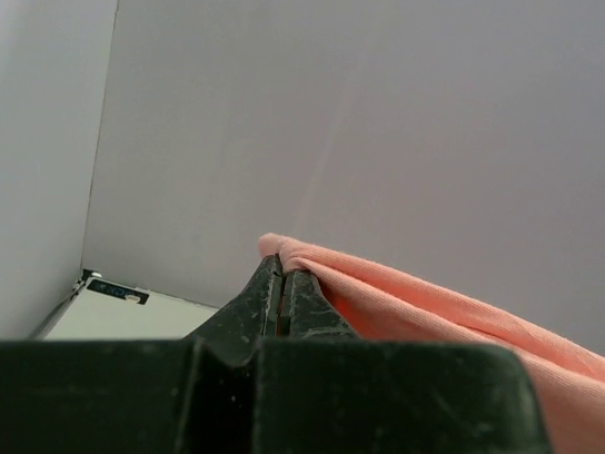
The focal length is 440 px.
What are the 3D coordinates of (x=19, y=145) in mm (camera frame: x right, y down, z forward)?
(-345, -100, 528)

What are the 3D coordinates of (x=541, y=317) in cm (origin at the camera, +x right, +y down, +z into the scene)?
(50.5, 19.2, 91.6)

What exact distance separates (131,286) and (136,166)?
0.263 meters

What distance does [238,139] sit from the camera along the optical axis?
2.467ft

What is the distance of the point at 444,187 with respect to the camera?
0.789 meters

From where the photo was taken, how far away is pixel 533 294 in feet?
2.920

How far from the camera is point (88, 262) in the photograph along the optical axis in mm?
865

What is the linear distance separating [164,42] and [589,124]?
71.7 centimetres

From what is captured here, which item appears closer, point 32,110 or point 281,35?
point 32,110

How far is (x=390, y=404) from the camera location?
0.103 ft

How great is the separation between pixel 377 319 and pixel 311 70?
2.114 ft

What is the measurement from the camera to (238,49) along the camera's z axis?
2.243ft

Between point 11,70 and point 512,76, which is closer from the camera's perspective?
point 11,70

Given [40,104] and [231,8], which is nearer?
[40,104]

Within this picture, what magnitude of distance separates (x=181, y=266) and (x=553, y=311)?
773 millimetres

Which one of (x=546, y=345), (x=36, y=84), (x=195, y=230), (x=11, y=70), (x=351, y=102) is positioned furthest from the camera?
(x=195, y=230)

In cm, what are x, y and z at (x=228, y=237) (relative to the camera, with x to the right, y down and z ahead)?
(-14.2, 2.0, 84.3)

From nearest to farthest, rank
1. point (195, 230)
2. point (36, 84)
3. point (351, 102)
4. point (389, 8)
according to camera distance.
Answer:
point (36, 84) → point (389, 8) → point (351, 102) → point (195, 230)

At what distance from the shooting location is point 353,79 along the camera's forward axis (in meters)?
0.705

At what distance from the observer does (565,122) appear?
0.729 metres

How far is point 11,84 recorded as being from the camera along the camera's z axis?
0.476m

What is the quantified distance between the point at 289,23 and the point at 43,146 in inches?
15.61

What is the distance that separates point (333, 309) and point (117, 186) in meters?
0.778
